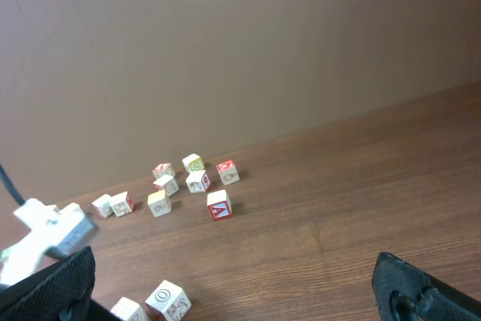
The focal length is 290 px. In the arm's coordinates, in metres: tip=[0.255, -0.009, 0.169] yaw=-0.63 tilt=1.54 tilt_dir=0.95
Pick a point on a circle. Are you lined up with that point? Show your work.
Circle: at (162, 294)
Going straight down, the gripper lands: below the picture
Offset right in the picture ~ -0.123 m
Offset up in the picture ~ 0.132 m
Picture right, in the arm's axes = (cos(yaw), sin(yaw)) = (cos(-0.63), sin(-0.63)) = (0.808, -0.589)
Picture up, in the arm's axes = (-sin(yaw), cos(yaw)) = (0.589, 0.808)
Move = offset right * picture right + offset up * picture up = -0.123 * (0.808, -0.589) + 0.132 * (0.589, 0.808) = (-0.022, 0.179) m
Goal = tip + move = (0.255, -0.009) + (-0.022, 0.179) = (0.233, 0.170) m
Distance to move = sqrt((-0.022)**2 + 0.179**2) = 0.180 m
Lined up (within 0.02 m)? 0.180 >= 0.02, so no
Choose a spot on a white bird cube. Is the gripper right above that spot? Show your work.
White bird cube: at (158, 200)
Going straight down, the gripper lands: below the picture
Offset right in the picture ~ -0.178 m
Offset up in the picture ~ 0.326 m
Picture right, in the arm's axes = (cos(yaw), sin(yaw)) = (cos(-0.63), sin(-0.63)) = (0.808, -0.589)
Picture up, in the arm's axes = (-sin(yaw), cos(yaw)) = (0.589, 0.808)
Move = offset right * picture right + offset up * picture up = -0.178 * (0.808, -0.589) + 0.326 * (0.589, 0.808) = (0.048, 0.368) m
Goal = tip + move = (0.255, -0.009) + (0.048, 0.368) = (0.303, 0.359) m
Distance to move = sqrt(0.048**2 + 0.368**2) = 0.371 m
Lined up (within 0.02 m)? 0.371 >= 0.02, so no
